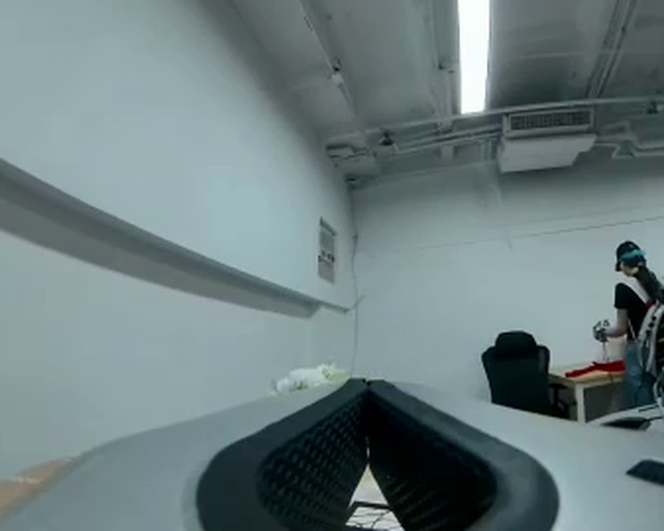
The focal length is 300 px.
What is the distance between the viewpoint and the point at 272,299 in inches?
83.54

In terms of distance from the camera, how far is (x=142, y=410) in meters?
1.12

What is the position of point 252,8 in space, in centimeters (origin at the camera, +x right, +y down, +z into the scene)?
(-57.7, -168.5, 154.7)

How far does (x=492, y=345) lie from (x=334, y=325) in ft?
5.20

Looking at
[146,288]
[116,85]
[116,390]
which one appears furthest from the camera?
[146,288]

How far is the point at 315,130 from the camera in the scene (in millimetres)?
2717

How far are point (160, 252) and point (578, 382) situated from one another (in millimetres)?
2561

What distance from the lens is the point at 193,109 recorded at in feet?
4.28

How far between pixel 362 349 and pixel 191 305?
81.43 inches

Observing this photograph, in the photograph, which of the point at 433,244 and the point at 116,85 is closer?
the point at 116,85

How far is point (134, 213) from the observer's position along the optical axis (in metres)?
1.03

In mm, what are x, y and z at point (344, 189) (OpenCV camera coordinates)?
(144, -898, 3430)

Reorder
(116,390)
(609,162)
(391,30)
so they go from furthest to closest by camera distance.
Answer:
1. (609,162)
2. (391,30)
3. (116,390)

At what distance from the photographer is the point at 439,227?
313.2 cm

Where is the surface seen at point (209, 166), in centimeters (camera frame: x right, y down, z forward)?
(-63.5, -49.5, 142.1)

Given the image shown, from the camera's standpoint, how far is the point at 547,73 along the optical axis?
2.07 metres

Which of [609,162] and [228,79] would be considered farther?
[609,162]

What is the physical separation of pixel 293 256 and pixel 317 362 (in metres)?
1.08

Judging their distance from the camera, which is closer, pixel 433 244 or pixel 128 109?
pixel 128 109

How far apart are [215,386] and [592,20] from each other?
385.9cm

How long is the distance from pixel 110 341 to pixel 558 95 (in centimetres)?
404.0

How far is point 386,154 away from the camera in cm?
306.5

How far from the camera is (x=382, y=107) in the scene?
104.12 inches
